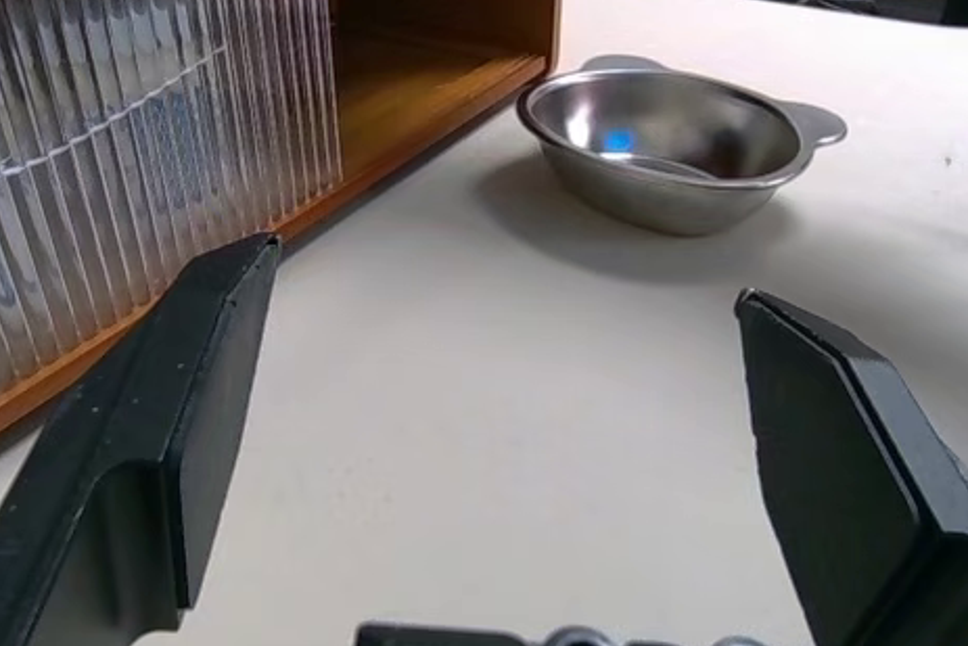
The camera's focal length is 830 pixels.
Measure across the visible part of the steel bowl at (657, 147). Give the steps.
True size ≈ 12.4 cm
Opposite edges: (519, 111), (786, 182)
Apparent size = sqrt((786 - 519)^2 + (182 - 111)^2) = 276 px
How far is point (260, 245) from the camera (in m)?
0.10
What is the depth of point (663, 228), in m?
0.37
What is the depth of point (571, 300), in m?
0.33
